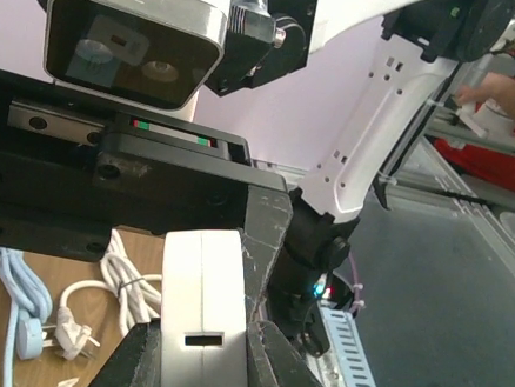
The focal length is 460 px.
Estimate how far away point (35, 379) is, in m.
0.420
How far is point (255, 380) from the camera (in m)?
0.076
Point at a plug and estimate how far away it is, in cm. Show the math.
Position in the image: (74, 337)
Endpoints: (59, 343), (87, 325)
Span in the image = √((87 - 59)² + (343 - 325)²) = 33 px
Real span ≈ 3.0 cm
Distance = focal length · real span / span in the image = 460 · 3.0 / 33 = 41.8 cm
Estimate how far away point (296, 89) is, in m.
0.786
